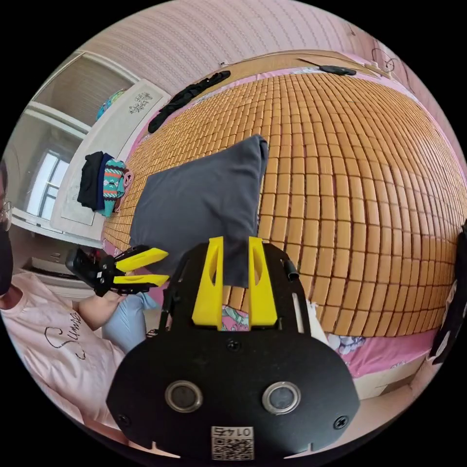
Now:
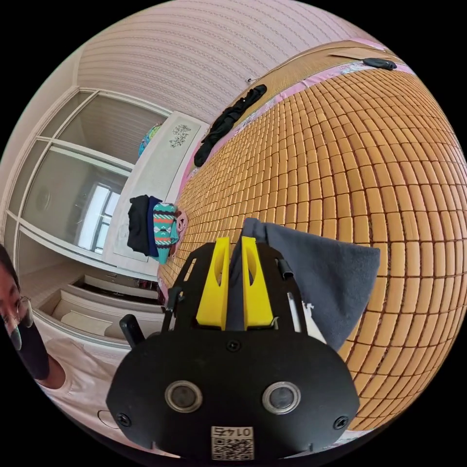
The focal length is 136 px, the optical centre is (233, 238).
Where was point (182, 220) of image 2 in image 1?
[129, 176]
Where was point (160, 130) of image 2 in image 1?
[123, 95]
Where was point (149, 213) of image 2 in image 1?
[101, 168]
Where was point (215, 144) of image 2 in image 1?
[170, 115]
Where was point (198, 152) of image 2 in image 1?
[153, 120]
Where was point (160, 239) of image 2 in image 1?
[108, 191]
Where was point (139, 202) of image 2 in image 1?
[94, 158]
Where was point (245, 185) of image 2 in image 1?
[183, 143]
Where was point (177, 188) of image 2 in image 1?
[127, 153]
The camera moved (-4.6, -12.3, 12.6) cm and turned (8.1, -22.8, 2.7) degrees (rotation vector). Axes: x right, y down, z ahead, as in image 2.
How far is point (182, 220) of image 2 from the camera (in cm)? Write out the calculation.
In image 1: (129, 176)
Lens distortion: too large to triangulate
Depth by eye ~ 65.8 cm
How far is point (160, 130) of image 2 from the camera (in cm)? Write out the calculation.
In image 1: (123, 95)
Lens distortion: too large to triangulate
Depth by eye ~ 105.2 cm
